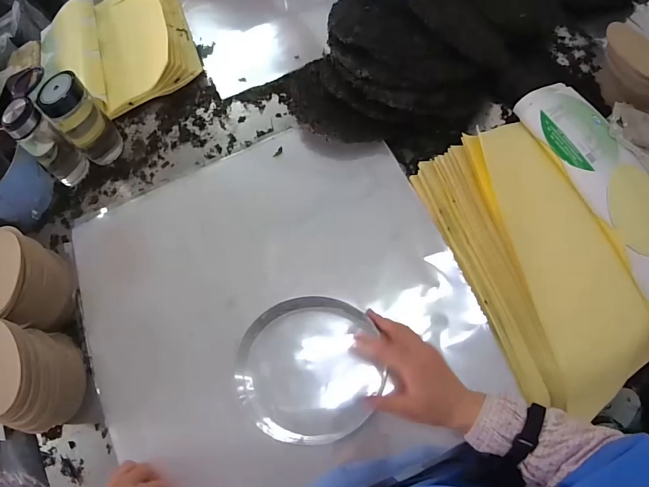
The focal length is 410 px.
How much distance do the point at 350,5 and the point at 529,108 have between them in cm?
33.7

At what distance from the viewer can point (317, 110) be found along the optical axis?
0.59 metres

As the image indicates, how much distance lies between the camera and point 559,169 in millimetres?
533

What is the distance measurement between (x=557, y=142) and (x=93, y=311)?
74.4 cm

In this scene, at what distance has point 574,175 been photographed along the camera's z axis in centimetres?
51.8

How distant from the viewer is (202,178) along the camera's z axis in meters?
0.59

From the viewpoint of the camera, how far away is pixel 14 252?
447 mm

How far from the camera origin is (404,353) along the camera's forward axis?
1.385 ft

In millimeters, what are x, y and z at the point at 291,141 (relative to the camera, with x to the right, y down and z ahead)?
(-49, -155, 604)

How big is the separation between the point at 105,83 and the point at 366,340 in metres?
0.69

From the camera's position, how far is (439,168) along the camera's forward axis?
0.53 meters

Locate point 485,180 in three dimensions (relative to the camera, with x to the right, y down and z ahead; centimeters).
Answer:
(21.0, -7.7, 49.0)

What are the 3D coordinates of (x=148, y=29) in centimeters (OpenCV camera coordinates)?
(-35.7, -45.2, 70.3)

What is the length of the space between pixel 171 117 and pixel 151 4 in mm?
369

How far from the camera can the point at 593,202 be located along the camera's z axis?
498mm

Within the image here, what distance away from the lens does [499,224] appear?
487mm
